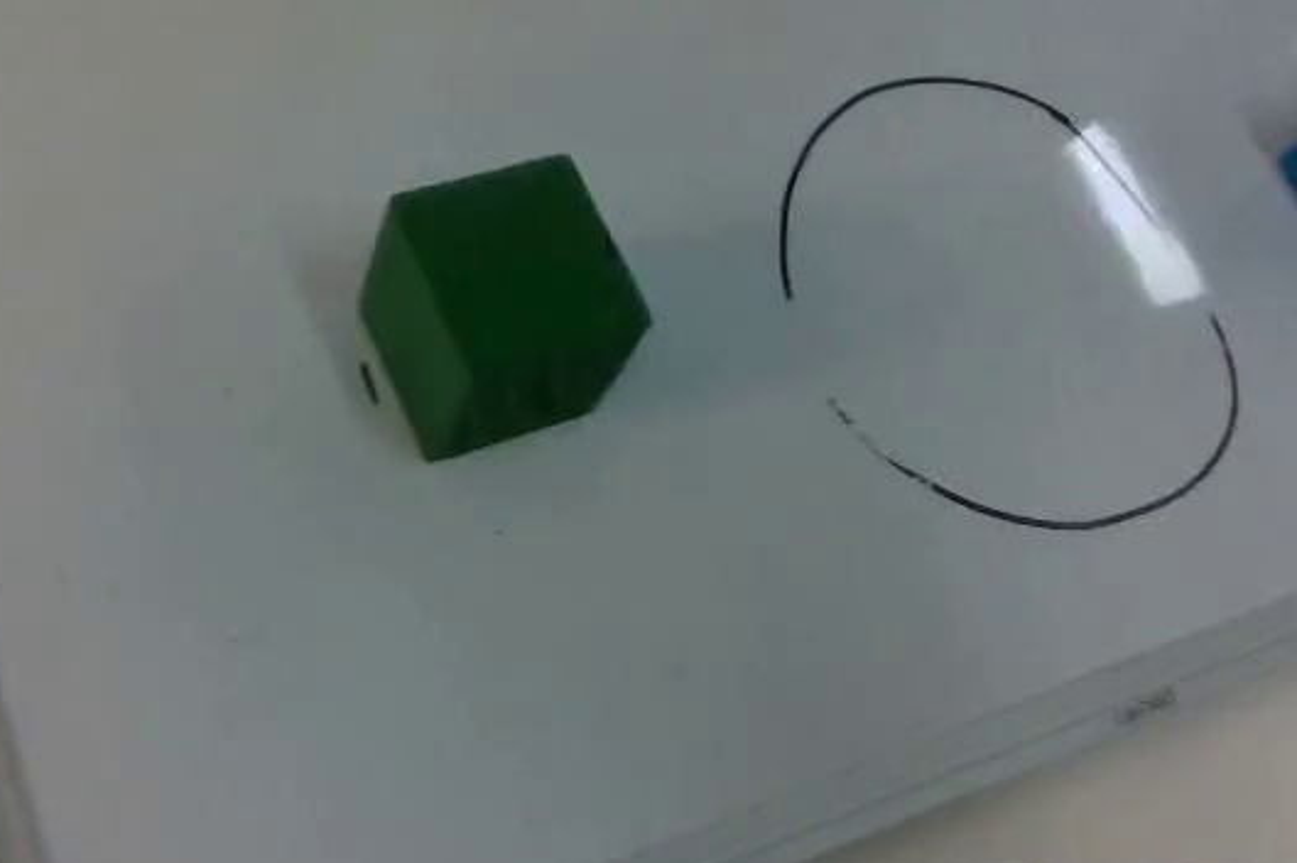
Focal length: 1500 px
- distance from the green cube @ (506, 307) to the circle @ (1008, 300)?
[1] 12.9 centimeters
[2] 6.3 centimeters
[3] 18.6 centimeters
[4] 9.0 centimeters
- [3] 18.6 centimeters
- Can you estimate how wide the green cube @ (506, 307) actually is?
[1] 1.8 centimeters
[2] 6.8 centimeters
[3] 13.1 centimeters
[4] 3.5 centimeters
- [2] 6.8 centimeters
- Between the green cube @ (506, 307) and the circle @ (1008, 300), which is nearer the lens?
[1] the circle
[2] the green cube
- [2] the green cube
